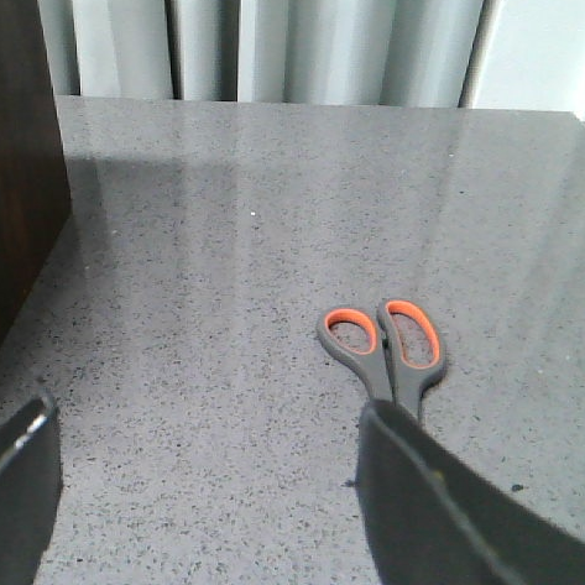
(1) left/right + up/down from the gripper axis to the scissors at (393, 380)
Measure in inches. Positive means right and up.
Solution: 4.3, -4.5
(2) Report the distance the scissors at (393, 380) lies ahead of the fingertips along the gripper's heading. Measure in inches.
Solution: 8.5
